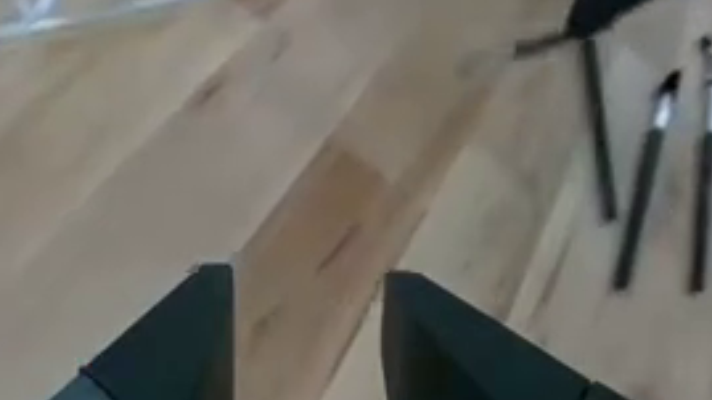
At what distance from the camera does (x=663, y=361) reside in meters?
0.34

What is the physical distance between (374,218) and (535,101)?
12.1 centimetres

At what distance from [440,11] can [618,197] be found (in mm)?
109

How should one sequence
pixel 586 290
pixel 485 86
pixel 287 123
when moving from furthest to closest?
1. pixel 485 86
2. pixel 586 290
3. pixel 287 123

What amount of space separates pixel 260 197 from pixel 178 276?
0.141 feet

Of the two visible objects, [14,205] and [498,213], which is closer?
[14,205]

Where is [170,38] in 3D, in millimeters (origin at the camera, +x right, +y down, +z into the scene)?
(-62, -54, 281)

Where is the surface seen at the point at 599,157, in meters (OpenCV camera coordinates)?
(0.104, -0.019, 0.386)

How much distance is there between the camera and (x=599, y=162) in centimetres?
38.4

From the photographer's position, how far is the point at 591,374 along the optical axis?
1.044 feet

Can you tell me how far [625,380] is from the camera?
326mm

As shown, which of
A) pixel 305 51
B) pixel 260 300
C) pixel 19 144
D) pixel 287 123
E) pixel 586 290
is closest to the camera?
pixel 19 144

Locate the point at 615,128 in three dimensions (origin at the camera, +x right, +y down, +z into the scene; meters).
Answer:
(0.116, -0.033, 0.406)

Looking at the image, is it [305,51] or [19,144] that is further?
[305,51]

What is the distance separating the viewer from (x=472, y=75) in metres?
0.36

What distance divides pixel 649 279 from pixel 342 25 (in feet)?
0.53

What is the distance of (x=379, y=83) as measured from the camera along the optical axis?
1.082 feet

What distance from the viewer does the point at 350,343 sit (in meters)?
0.26

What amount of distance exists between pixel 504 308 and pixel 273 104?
10.7cm

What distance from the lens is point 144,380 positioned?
0.236 ft

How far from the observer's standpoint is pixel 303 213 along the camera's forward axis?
10.95 inches

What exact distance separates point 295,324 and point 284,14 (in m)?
0.12

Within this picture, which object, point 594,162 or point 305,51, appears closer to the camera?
point 305,51
